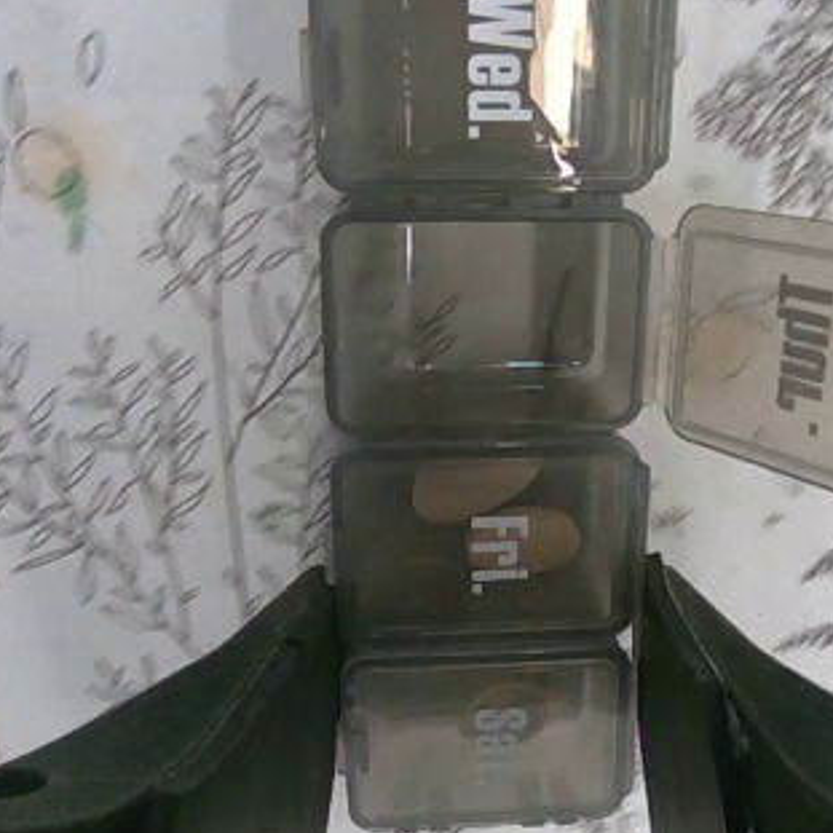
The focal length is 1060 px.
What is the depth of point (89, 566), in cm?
15.2
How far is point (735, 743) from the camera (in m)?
0.09
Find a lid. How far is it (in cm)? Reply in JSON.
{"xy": [826, 349], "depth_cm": 13.2}
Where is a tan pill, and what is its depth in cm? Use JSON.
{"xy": [451, 494], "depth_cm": 12.9}
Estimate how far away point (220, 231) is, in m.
0.14
